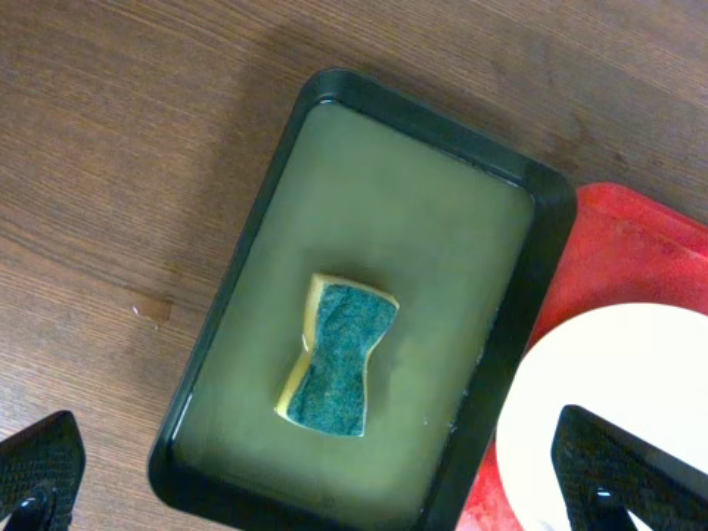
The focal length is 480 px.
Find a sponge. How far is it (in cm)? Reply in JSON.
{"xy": [351, 310], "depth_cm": 28.9}
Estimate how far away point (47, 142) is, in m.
0.296
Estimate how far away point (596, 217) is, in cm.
34.4
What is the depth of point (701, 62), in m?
0.362
